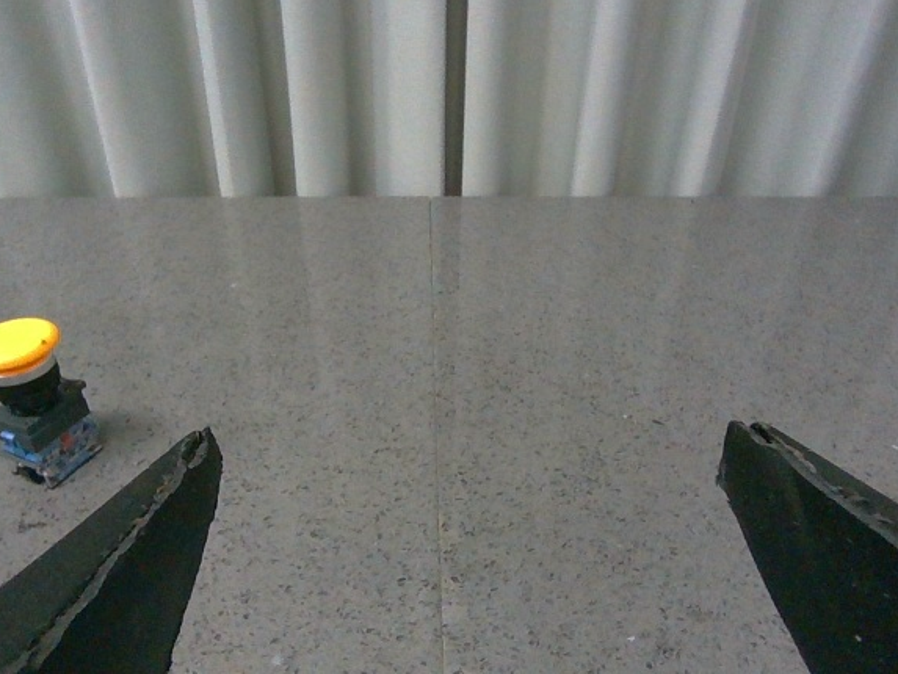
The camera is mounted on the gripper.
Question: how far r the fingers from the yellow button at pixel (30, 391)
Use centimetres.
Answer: 25.0 cm

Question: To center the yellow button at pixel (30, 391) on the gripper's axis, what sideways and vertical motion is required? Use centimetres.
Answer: left 17.5 cm, down 10.3 cm

